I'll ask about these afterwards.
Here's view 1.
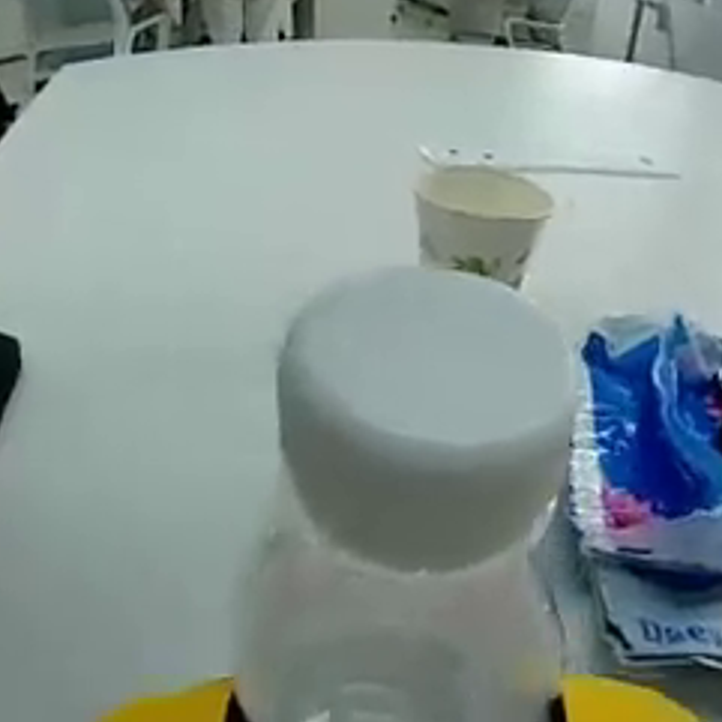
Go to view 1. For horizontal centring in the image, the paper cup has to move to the left.
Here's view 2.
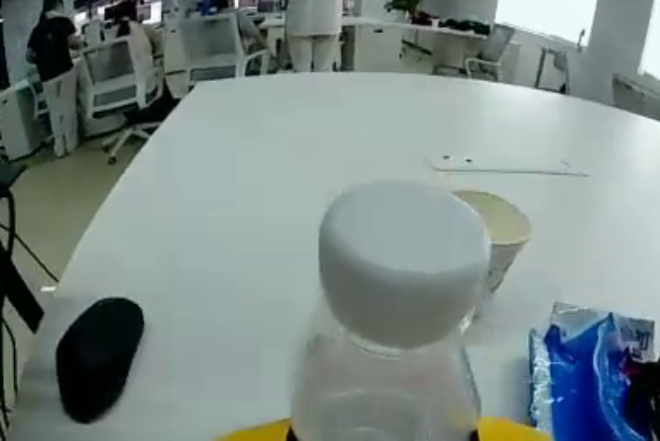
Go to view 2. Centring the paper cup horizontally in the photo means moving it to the left.
